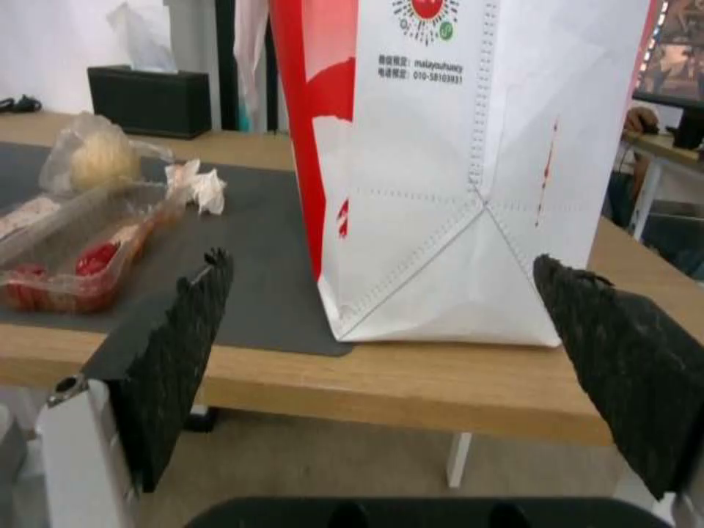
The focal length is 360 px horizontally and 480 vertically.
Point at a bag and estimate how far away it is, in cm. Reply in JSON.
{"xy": [469, 169], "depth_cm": 25.9}
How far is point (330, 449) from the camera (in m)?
1.17
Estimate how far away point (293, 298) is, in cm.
34.4
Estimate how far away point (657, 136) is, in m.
1.36
